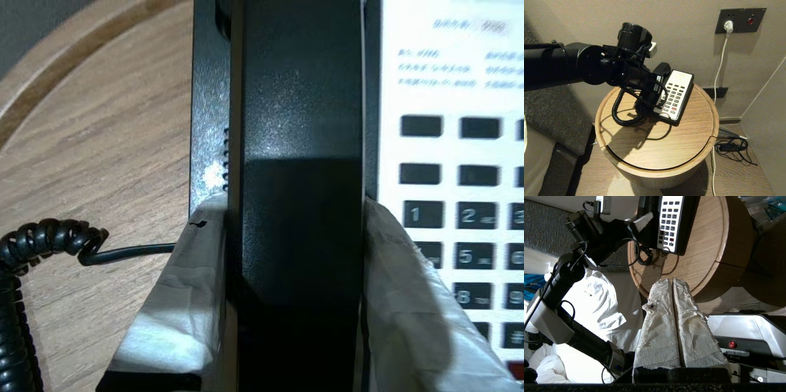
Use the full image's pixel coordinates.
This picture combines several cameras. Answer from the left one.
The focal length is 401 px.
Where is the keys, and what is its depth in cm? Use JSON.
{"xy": [474, 215], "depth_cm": 14.5}
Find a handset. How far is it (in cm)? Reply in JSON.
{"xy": [299, 111], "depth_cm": 11.9}
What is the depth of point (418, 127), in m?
0.143
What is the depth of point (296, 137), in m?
0.119
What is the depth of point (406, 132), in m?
0.143
